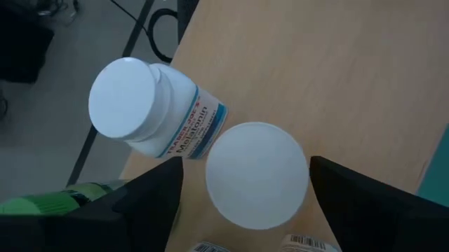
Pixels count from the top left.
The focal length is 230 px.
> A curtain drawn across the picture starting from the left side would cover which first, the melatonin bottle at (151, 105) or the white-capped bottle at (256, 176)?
The melatonin bottle.
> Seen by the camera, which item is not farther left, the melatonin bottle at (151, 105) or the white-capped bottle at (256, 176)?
The white-capped bottle.
